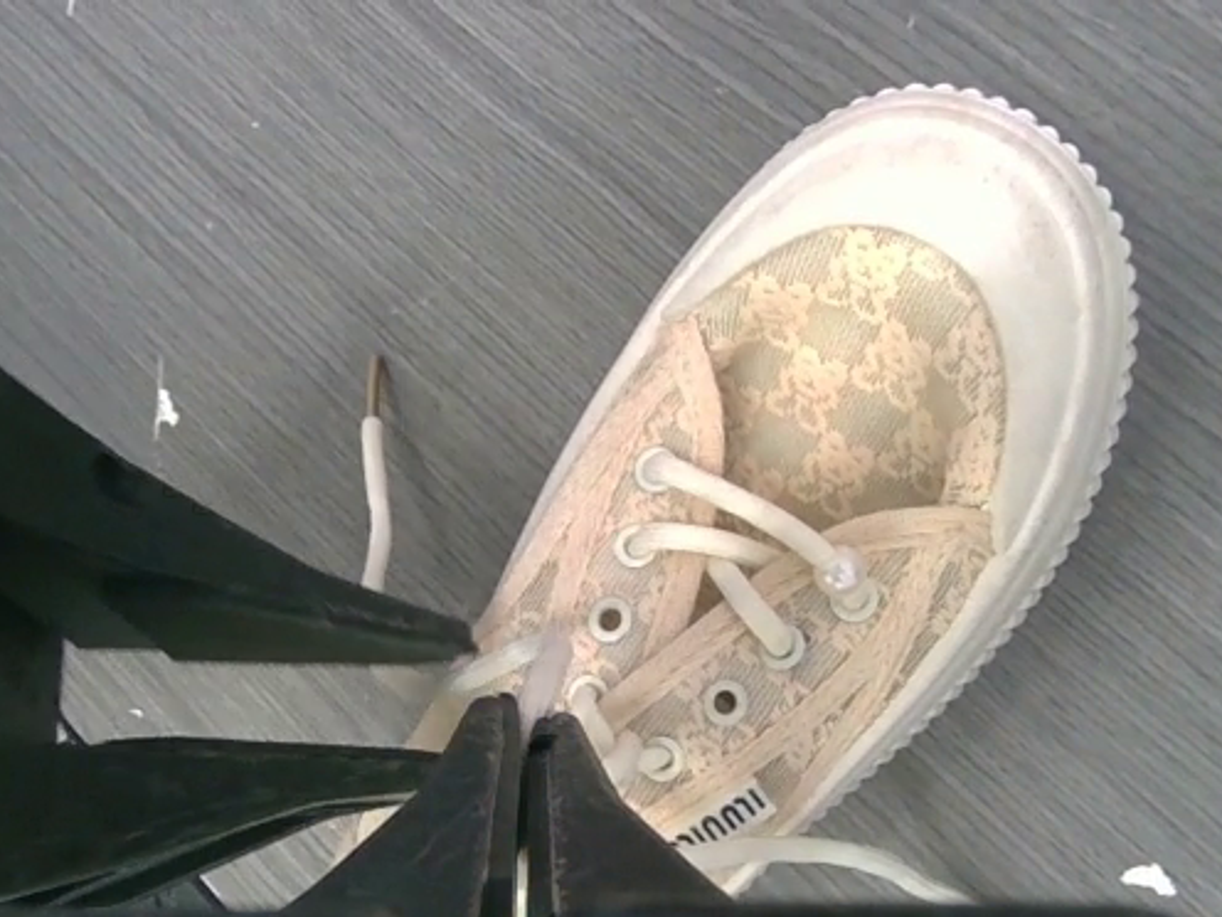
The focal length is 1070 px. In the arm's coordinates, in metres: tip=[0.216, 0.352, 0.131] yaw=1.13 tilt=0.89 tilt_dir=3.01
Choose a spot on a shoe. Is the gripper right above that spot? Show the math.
Shoe: at (905, 294)
Spot straight below the gripper: (633, 691)
Gap right in the image ≈ 0.048 m
Gap up in the image ≈ 0.072 m
Image right, in the arm's axes = (cos(yaw), sin(yaw)) = (cos(1.13), sin(1.13)) = (0.427, 0.904)
Image up, in the arm's axes = (-sin(yaw), cos(yaw)) = (-0.904, 0.427)
Move = gap right × image right + gap up × image up = 0.048 × (0.427, 0.904) + 0.072 × (-0.904, 0.427) = (-0.045, 0.074) m
New position = tip + move = (0.216, 0.352) + (-0.045, 0.074) = (0.171, 0.426) m
Distance to move = √((-0.045)² + 0.074²) = 0.087 m
Lined up (within 0.02 m)? 0.087 ≥ 0.02, so no
